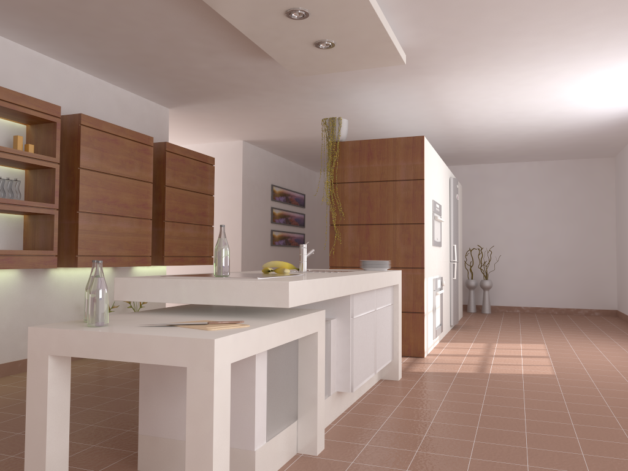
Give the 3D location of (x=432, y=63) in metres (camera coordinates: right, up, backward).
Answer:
(0.98, 1.42, -4.49)

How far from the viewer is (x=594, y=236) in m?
8.64

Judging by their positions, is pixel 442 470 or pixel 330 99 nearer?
pixel 442 470

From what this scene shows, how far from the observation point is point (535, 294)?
8.90 m

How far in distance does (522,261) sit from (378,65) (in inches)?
233

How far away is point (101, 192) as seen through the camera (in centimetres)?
443

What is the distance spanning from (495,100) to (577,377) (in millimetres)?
2835

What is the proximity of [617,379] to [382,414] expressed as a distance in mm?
2074

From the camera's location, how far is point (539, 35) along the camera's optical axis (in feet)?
12.8

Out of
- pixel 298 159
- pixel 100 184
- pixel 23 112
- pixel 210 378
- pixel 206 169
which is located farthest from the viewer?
pixel 298 159

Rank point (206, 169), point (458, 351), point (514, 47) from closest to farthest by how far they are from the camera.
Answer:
point (514, 47), point (458, 351), point (206, 169)

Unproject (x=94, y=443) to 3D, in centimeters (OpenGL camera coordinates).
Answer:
(-104, -99, -259)

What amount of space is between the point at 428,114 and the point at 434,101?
1.74 feet

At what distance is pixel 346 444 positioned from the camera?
2587 mm

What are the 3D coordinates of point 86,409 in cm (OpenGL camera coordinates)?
(-132, -101, -316)

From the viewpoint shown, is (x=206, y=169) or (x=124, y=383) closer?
(x=124, y=383)

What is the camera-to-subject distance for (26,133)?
13.5ft

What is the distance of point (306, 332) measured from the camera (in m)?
2.33

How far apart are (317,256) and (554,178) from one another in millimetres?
4304

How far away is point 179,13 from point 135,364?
2740 millimetres

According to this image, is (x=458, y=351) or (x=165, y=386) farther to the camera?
(x=458, y=351)

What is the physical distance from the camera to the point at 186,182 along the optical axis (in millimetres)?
5578

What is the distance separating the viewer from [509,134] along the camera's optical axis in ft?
23.1
